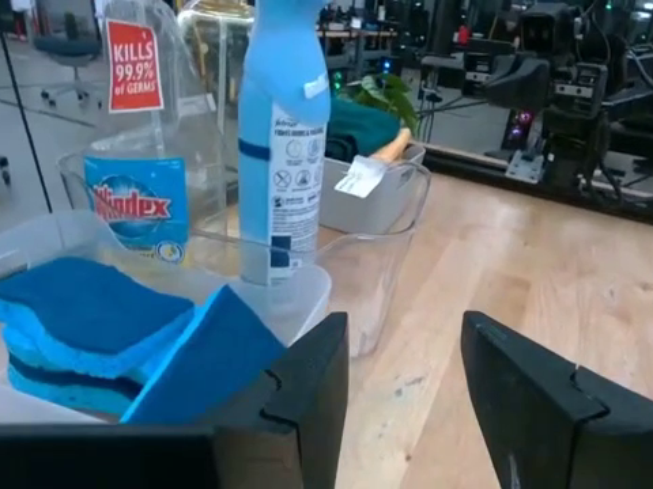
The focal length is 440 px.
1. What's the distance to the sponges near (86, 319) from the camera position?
Roughly 23.2 cm.
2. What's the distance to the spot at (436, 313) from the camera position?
Roughly 37.5 cm.
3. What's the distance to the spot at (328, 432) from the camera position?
Roughly 7.7 cm.
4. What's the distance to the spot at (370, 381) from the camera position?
Roughly 30.2 cm.
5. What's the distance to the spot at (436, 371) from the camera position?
Roughly 31.3 cm.
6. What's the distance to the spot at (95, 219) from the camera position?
Roughly 29.8 cm.
